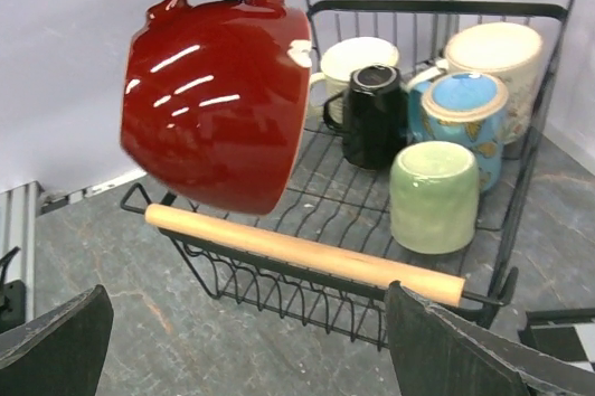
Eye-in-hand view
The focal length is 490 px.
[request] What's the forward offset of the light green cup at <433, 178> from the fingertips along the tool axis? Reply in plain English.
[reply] The light green cup at <433, 178>: 25.2 centimetres.
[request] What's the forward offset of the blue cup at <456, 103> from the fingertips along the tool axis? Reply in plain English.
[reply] The blue cup at <456, 103>: 33.8 centimetres.
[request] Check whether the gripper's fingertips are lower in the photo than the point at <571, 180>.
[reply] Yes.
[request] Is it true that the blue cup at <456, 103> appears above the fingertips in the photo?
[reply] Yes.
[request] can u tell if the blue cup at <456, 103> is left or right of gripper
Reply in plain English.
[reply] Pretty sure it's right.
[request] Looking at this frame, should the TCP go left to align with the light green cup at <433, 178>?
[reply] no
